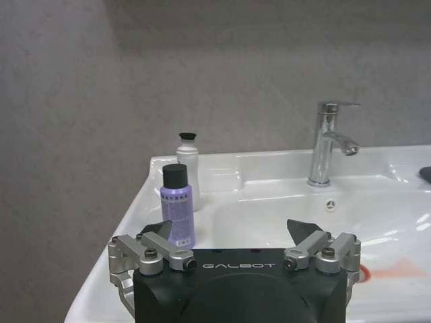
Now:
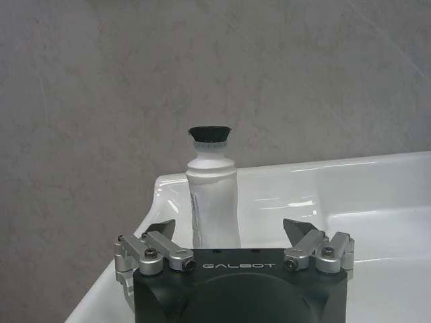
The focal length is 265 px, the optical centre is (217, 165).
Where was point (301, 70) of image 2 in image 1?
[234, 103]
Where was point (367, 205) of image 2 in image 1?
[265, 176]
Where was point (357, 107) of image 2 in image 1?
[262, 124]
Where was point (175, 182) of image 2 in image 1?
[161, 160]
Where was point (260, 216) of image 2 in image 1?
[209, 179]
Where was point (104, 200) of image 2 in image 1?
[115, 171]
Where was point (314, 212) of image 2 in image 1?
[238, 177]
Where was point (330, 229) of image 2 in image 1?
[245, 187]
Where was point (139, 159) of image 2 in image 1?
[140, 146]
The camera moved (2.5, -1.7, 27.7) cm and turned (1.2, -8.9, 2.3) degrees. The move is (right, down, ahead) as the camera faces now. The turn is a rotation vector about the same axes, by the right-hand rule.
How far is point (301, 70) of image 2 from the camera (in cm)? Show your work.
Match in image 1: (234, 103)
Lens distortion: small
Without the rotation = (234, 103) rotated by (-1.2, 8.9, -2.3) degrees = (273, 106)
Disparity in y = 106 - 70 = 36 px
Pixels from centre = 106 - 165 = -59 px
Depth = (focal length * move down - pixels from centre * move ahead) / disparity = (265 * (-1.7) - (-59) * 27.7) / 36 = (-450.5 - (-1634.3)) / 36 = 1183.8 / 36 = 32.9 cm
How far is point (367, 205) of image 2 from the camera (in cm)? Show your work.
Match in image 1: (265, 176)
Lens distortion: small
Without the rotation = (265, 176) rotated by (-1.2, 8.9, -2.3) degrees = (310, 179)
Disparity in x = 310 - 367 = -57 px
Pixels from centre = 310 - 217 = 93 px
Depth = (focal length * move right - pixels from centre * move ahead) / disparity = (265 * 2.5 - 93 * 27.7) / (-57) = (662.5 - 2576.1) / (-57) = -1913.6 / (-57) = 33.6 cm
